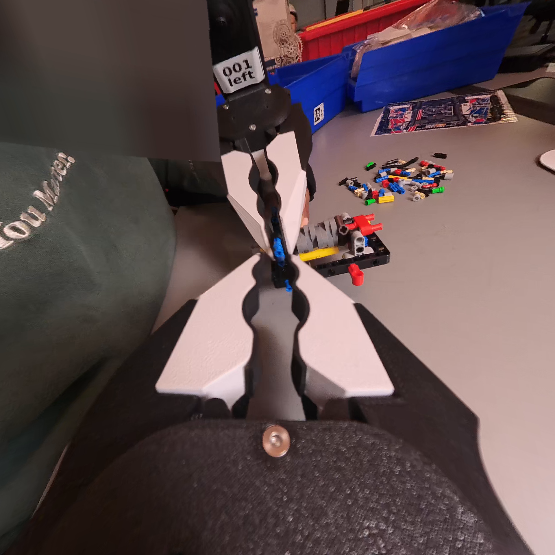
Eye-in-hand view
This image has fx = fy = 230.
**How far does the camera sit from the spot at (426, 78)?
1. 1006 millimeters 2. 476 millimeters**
2

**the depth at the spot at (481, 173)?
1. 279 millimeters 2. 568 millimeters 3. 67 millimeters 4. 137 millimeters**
1

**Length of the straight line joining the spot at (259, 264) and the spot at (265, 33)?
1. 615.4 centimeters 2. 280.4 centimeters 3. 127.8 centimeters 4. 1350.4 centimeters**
3

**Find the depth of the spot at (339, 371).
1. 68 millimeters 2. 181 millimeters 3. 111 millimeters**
1

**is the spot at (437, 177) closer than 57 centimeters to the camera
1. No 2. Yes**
2

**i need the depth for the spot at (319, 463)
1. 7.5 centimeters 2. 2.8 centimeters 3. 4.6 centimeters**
3

